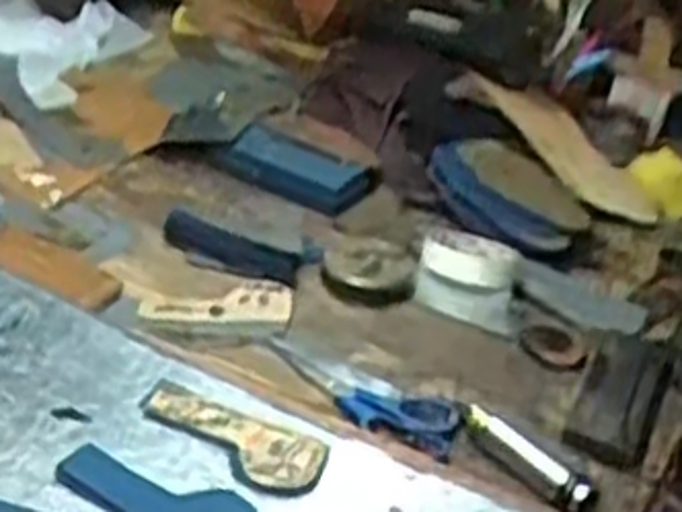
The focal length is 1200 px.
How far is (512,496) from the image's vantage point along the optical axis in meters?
0.81

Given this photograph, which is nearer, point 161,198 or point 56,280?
point 56,280

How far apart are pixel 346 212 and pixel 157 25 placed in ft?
1.40

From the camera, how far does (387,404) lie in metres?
0.90

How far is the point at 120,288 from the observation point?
0.97 meters

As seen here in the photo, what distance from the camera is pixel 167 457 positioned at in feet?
2.60

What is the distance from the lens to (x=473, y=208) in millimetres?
1147

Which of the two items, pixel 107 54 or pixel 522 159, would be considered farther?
pixel 107 54

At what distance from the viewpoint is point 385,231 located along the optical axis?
3.642 ft

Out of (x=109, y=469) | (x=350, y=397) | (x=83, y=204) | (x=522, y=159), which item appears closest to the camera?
(x=109, y=469)

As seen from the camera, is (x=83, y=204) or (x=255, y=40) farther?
(x=255, y=40)

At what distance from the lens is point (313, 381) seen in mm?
920

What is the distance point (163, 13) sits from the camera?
1.43 meters

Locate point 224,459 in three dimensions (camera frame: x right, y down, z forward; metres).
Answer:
(-0.076, 0.134, 0.789)

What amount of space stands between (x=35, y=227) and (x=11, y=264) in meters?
0.10

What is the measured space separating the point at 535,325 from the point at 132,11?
2.144 feet

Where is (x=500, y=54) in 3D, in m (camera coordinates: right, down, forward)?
(0.168, -0.214, 1.312)

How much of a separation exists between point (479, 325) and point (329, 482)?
27.1 centimetres

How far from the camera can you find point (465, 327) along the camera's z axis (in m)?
1.01

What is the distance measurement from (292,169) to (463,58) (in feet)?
0.91

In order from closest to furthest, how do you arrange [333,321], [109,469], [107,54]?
[109,469] < [333,321] < [107,54]

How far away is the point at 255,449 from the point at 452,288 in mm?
307

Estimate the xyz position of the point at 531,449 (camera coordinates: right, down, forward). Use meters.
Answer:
(0.132, 0.135, 0.854)
